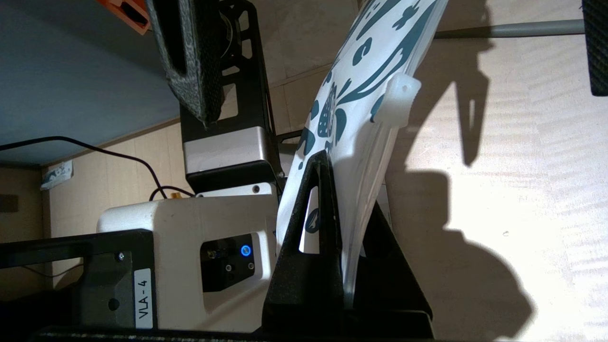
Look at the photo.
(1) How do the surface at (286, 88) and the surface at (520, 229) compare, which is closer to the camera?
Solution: surface at (520, 229)
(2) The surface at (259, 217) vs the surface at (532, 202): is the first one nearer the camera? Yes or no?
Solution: No.
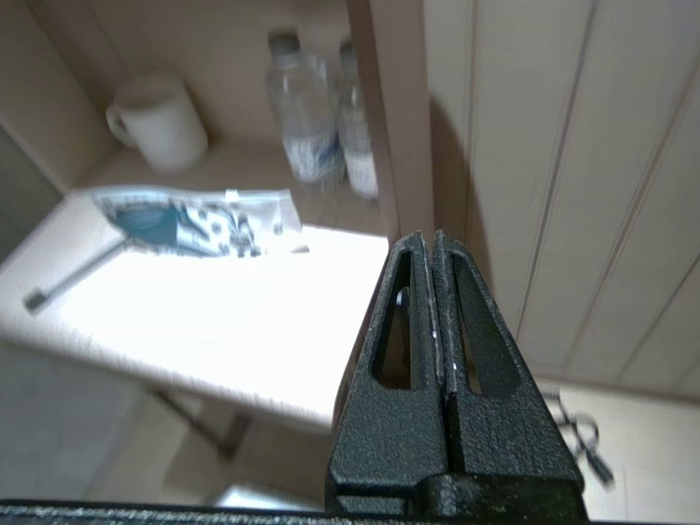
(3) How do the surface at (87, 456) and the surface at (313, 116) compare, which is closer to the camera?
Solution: surface at (313, 116)
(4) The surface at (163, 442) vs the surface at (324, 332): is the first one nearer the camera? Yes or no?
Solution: No.
